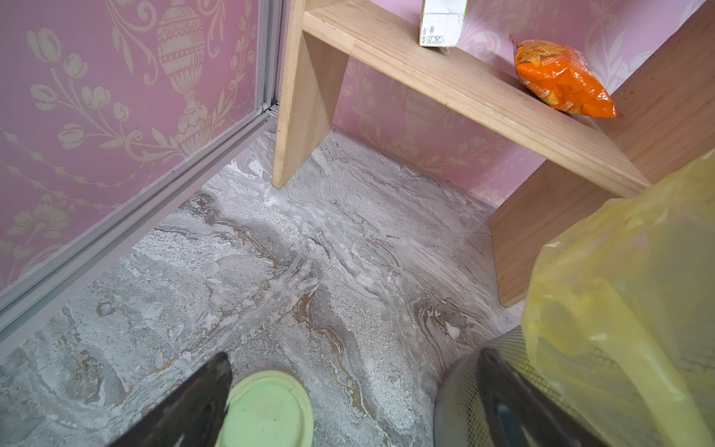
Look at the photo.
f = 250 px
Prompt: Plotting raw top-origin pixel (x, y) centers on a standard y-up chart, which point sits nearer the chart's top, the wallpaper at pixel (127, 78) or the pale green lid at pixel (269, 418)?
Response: the pale green lid

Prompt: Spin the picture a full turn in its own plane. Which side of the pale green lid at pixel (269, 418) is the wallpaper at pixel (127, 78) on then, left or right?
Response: left

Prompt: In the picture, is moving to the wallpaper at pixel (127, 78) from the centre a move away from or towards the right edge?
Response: away from

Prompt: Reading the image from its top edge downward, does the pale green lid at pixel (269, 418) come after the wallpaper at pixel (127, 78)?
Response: yes

